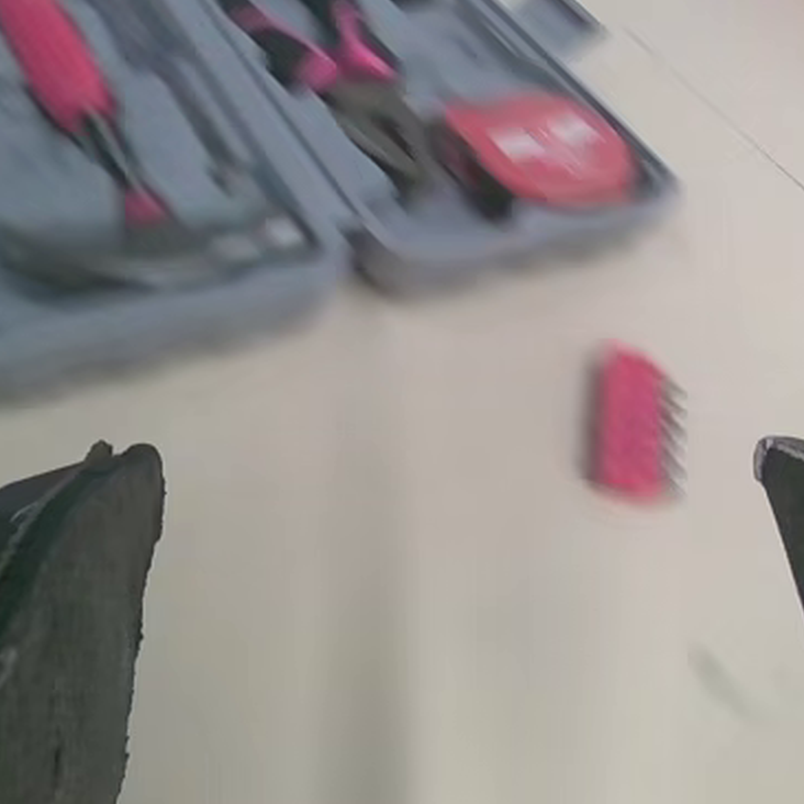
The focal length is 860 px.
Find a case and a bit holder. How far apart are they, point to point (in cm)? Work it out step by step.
Case: at (34, 130), depth ≈ 25.2 cm
Bit holder: at (631, 422), depth ≈ 22.9 cm
Difference across the image ≈ 19.0 cm
Depth difference = 25.2 - 22.9 = 2.3 cm
Total distance = sqrt(difference across the image^2 + depth difference^2) = sqrt(19.0^2 + 2.3^2) = 19.1 cm
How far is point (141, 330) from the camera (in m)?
0.20
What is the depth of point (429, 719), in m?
0.17
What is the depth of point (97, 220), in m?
0.23
